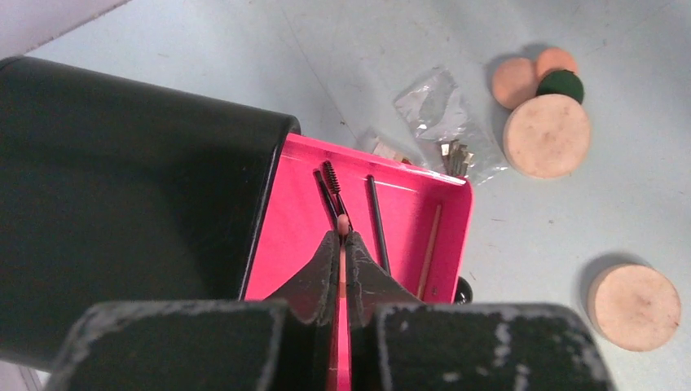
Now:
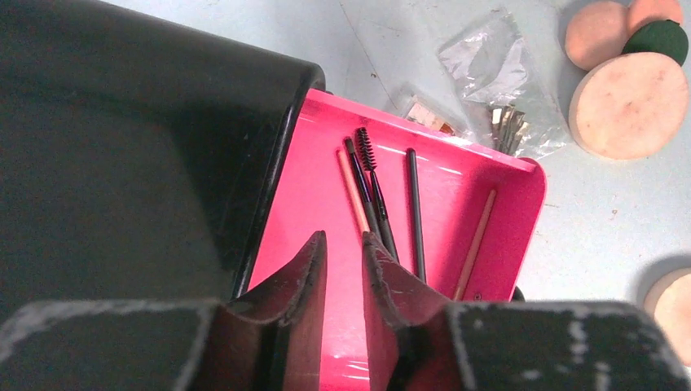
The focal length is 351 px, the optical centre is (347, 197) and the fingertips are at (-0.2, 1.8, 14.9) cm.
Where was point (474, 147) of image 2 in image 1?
[420, 171]
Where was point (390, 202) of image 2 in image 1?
[357, 219]
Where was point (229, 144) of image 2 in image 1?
[230, 174]
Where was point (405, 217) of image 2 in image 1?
[370, 231]
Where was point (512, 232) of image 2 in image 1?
[455, 238]
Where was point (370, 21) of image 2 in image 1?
[336, 81]
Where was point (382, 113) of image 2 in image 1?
[344, 149]
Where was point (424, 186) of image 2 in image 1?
[384, 205]
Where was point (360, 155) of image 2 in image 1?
[327, 183]
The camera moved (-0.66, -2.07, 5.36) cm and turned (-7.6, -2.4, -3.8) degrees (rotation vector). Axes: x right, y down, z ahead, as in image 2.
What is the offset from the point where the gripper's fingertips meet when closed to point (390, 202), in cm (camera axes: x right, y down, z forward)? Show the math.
Match in image 1: (357, 219)
Lens distortion: small
Corrected for the turn = (357, 219) rotated by (7.6, 2.4, 3.8) degrees = (372, 174)
Shift in y = 174 - 202 = -28 px
Pixels from centre = 174 - 197 = -23 px
Depth = (focal length * move down - pixels from centre * move ahead) / shift = (351 * (-2.07) - (-23) * 5.36) / (-28) = (-726.57 - (-123.28)) / (-28) = -603.29 / (-28) = 21.5 cm
Right of the camera = (x - centre x) * depth / focal length = (390 - 347) * 21.5 / 351 = 2.6 cm
Down from the camera = (y - centre y) * depth / focal length = (202 - 197) * 21.5 / 351 = 0.3 cm
From the fingertips = (right, down, depth) - fingertips = (2.6, 0.3, 21.5) - (-0.2, 1.8, 14.9) = (2.8, -1.5, 6.6) cm
Between the fingers? no
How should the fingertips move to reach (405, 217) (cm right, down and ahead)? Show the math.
Match in image 1: (370, 231)
Lens distortion: small
Corrected for the turn = (370, 231) rotated by (7.6, 2.4, 3.8) degrees = (384, 186)
Shift in y = 186 - 217 = -31 px
Pixels from centre = 186 - 197 = -11 px
Depth = (focal length * move down - pixels from centre * move ahead) / shift = (351 * (-2.07) - (-11) * 5.36) / (-31) = (-726.57 - (-58.96)) / (-31) = -667.61 / (-31) = 21.5 cm
Right of the camera = (x - centre x) * depth / focal length = (405 - 347) * 21.5 / 351 = 3.6 cm
Down from the camera = (y - centre y) * depth / focal length = (217 - 197) * 21.5 / 351 = 1.2 cm
From the fingertips = (right, down, depth) - fingertips = (3.6, 1.2, 21.5) - (-0.2, 1.8, 14.9) = (3.8, -0.6, 6.6) cm
Between the fingers? no
